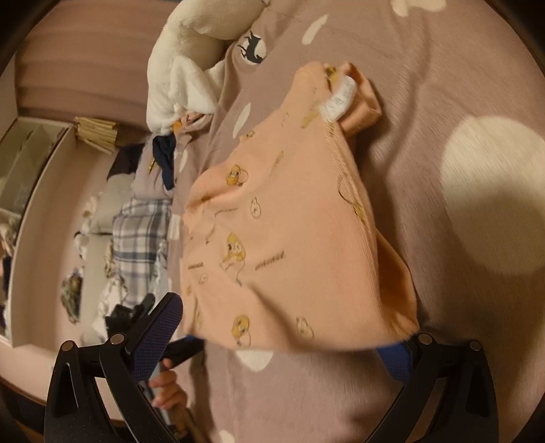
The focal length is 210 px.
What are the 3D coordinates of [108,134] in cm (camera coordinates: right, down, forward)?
(-115.1, -71.0, 102.2)

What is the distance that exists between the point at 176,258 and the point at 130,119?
134.2 centimetres

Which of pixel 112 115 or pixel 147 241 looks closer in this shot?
pixel 147 241

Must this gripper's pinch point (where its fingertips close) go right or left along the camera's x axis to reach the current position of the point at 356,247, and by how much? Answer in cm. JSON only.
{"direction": "right", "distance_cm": 3.0}

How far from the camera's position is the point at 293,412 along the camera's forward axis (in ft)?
0.329

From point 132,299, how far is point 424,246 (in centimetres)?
88.5

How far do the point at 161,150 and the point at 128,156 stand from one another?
2.570 feet

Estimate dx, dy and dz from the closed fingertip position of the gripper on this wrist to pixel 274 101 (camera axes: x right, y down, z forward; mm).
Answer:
(2, -205, 98)

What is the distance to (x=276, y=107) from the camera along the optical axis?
0.717ft

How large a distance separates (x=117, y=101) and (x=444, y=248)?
170.2 centimetres

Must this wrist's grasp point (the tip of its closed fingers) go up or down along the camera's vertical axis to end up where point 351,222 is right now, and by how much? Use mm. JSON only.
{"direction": "up", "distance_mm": 41}

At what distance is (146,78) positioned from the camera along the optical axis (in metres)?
0.880

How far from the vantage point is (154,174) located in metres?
0.796

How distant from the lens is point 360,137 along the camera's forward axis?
0.353 feet

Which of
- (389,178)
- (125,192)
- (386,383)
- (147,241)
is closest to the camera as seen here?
(386,383)

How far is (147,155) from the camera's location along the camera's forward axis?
81.8cm

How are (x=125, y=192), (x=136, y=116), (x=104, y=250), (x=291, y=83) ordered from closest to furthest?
(x=291, y=83) < (x=104, y=250) < (x=125, y=192) < (x=136, y=116)

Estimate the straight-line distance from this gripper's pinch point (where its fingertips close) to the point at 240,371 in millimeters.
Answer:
92

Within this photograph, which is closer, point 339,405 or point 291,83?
point 339,405

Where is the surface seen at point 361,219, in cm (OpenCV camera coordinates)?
(3.3, -0.5, 7.1)

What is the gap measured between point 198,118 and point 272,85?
294mm

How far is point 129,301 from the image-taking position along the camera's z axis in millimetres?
660

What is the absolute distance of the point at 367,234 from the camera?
0.069m

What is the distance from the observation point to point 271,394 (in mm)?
120

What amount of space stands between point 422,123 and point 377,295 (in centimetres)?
8.8

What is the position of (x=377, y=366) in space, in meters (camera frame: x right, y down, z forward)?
(0.048, 0.060, 0.073)

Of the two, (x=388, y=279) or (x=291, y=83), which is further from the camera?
(x=291, y=83)
